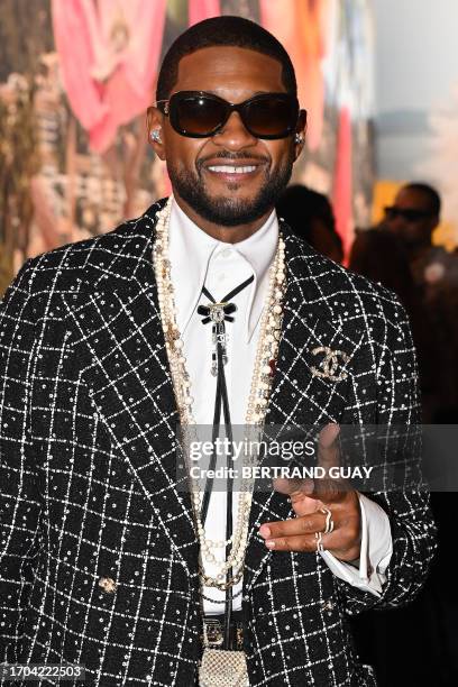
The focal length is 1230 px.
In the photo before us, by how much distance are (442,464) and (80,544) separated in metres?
2.72

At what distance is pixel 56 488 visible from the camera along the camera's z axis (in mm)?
2242

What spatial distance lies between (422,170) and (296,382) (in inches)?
232

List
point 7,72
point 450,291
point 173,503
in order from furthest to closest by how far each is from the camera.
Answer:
point 450,291, point 7,72, point 173,503

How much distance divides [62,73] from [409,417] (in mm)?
3654

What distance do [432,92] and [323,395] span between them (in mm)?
5922

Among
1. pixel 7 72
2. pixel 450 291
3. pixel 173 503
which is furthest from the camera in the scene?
pixel 450 291

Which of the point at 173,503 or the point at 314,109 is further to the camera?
the point at 314,109

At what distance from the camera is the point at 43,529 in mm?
2297

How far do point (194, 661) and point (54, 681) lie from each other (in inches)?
9.9

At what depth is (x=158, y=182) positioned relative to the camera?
6227mm

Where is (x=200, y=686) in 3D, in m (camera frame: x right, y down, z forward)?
(-0.05, 0.62, 2.23)

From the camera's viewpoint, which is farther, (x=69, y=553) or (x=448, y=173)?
(x=448, y=173)

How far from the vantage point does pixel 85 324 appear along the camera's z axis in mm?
2307

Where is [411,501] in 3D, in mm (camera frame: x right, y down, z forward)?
(364, 315, 2447)

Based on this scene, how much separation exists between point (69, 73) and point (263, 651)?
13.0 ft

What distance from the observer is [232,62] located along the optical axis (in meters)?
2.35

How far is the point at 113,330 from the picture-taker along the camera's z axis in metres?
2.32

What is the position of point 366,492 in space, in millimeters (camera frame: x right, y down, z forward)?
(271, 293, 2412)

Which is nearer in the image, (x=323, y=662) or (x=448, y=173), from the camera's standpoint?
(x=323, y=662)

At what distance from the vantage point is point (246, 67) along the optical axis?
2.35 m

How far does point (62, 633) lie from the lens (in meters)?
2.22

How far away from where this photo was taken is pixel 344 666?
231cm
